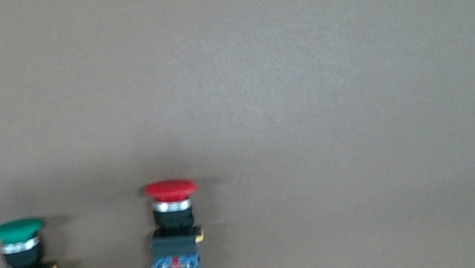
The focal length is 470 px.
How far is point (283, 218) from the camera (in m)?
0.37
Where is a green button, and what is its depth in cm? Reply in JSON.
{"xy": [20, 230], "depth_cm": 35.3}
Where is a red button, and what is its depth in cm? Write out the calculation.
Pixel: (175, 190)
Edge pixels: (147, 194), (196, 187)
Size in the image = √((196 - 147)² + (194 - 187)²) = 49 px
True size ≈ 3.7 cm
Depth = focal length · true size / size in the image = 470 · 3.7 / 49 = 35.5 cm
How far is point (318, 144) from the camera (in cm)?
35.9
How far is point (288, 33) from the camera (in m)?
0.35
